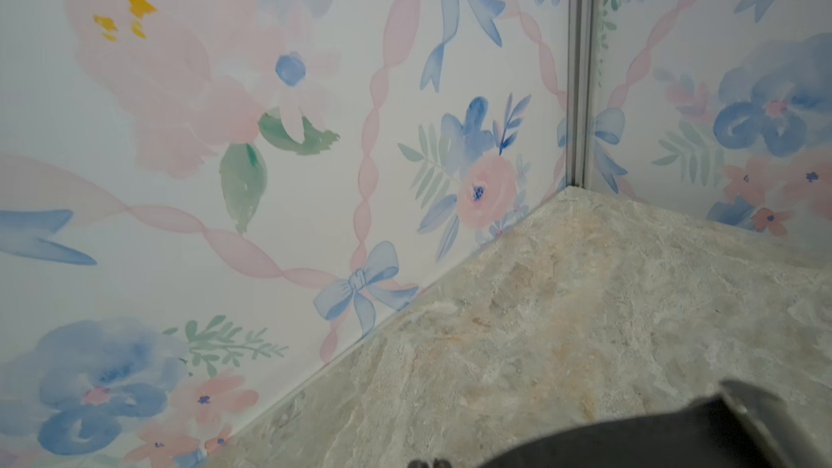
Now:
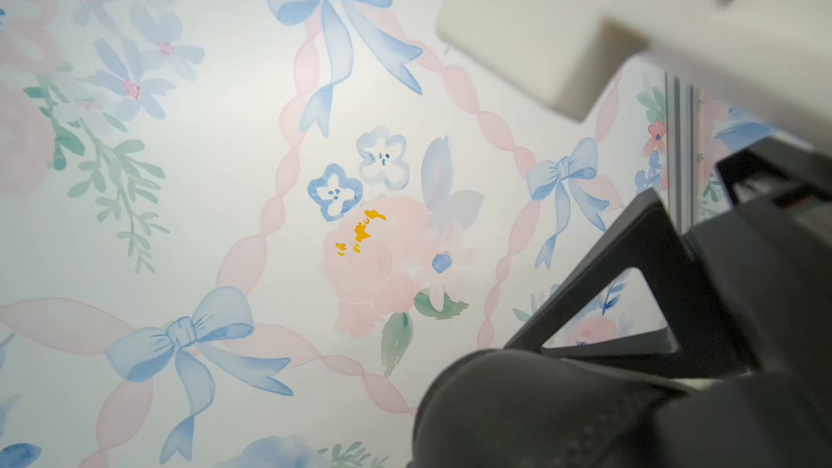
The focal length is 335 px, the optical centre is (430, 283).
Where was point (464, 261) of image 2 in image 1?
[324, 71]
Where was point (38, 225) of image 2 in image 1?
out of view
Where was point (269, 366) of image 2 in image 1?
[35, 223]
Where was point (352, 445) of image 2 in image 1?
[213, 321]
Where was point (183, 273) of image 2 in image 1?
out of view
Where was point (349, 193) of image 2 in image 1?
out of view
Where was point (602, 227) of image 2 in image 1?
[498, 41]
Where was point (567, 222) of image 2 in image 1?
[456, 26]
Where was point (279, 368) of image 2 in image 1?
[56, 226]
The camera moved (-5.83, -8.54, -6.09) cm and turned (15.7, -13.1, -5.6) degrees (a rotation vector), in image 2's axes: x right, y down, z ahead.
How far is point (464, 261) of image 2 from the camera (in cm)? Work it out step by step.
In image 1: (324, 71)
Lens distortion: small, but non-square pixels can throw off triangulation
Depth by eye ≈ 49.4 cm
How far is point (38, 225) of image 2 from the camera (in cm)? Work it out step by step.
In image 1: out of view, so can't triangulate
Depth by eye ≈ 31.3 cm
